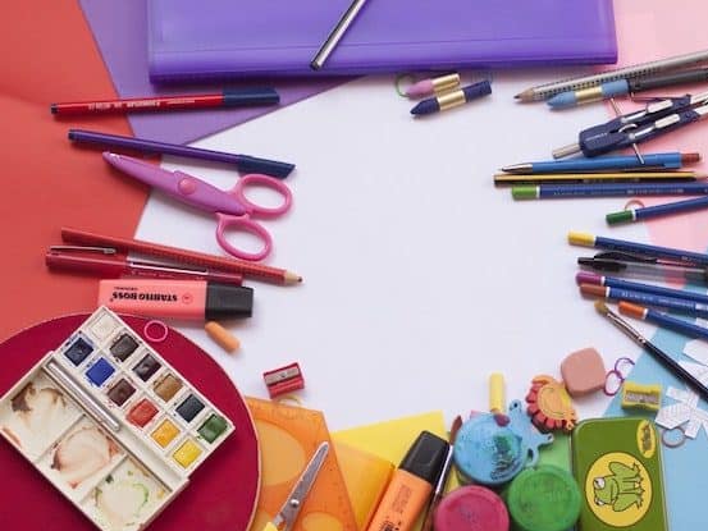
- depth at the spot at pixel column 689, row 465: 1007 mm
- the red colored pencil at column 181, row 256 distance from lens: 1018 mm
- the blue colored pencil at column 695, row 307 distance from lens: 1039 mm
- the spot at pixel column 640, row 193 depth (from camera): 1073 mm
